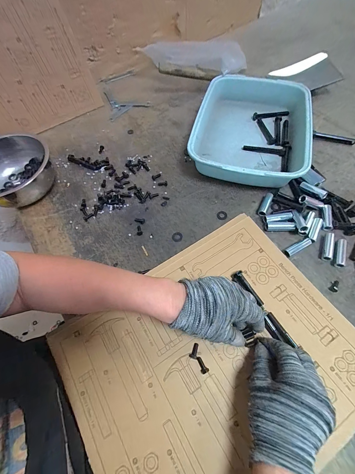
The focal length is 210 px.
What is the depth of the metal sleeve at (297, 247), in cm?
37.2
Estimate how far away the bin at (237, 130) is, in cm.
48.6
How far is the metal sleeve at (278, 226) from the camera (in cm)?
39.0
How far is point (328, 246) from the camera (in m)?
0.365
